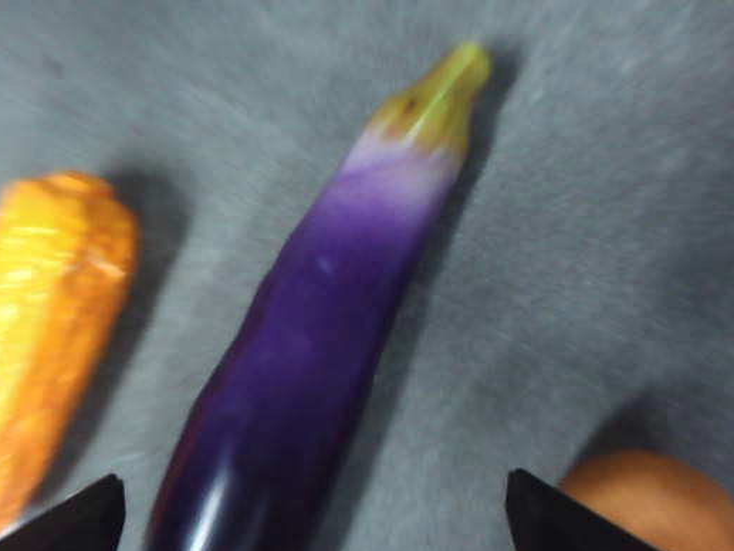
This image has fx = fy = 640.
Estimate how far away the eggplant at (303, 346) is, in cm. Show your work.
True size ≈ 4.1 cm
Edges: (243, 323), (372, 374)
Size in pixels = √((372 - 243)² + (374 - 323)²) = 139 px
Depth = focal length × true size / size in pixels = 640 × 4.1 / 139 = 18.9 cm
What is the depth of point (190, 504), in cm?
16.7
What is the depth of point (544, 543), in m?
0.10
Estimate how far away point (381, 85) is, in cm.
21.4
